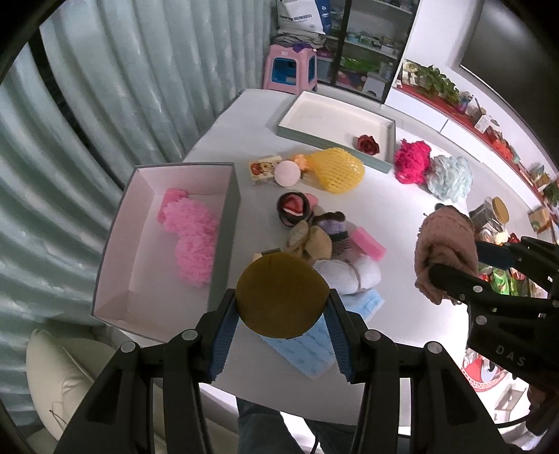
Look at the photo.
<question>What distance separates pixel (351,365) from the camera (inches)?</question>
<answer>Pixel (351,365) sits about 2.6 inches away.</answer>
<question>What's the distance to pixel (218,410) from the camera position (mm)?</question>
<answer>It's about 664 millimeters away.</answer>
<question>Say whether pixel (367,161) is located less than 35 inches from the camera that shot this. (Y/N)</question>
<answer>Y</answer>
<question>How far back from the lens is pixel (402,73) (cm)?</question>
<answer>I'd estimate 112.4 centimeters.</answer>
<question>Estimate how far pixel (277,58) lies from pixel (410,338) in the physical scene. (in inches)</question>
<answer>About 64.8 inches.</answer>
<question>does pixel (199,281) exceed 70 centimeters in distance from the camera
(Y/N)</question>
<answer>N</answer>
